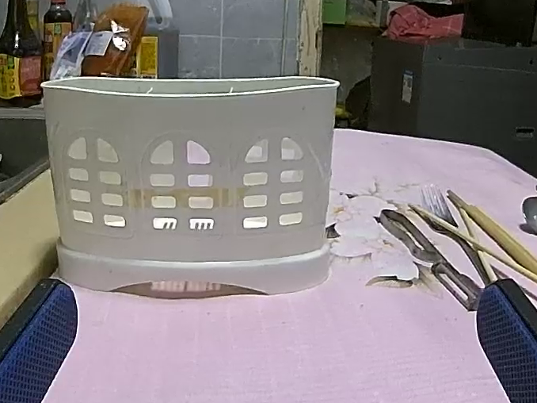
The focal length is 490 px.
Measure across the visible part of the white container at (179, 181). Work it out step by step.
Physical size ≈ 17.7 cm
Edge pixels: (54, 186), (329, 185)
Size in pixels = √((329 - 54)² + (186 - 185)²) = 275 px
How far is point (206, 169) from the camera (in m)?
0.279
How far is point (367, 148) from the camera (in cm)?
63.6
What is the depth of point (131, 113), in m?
0.268
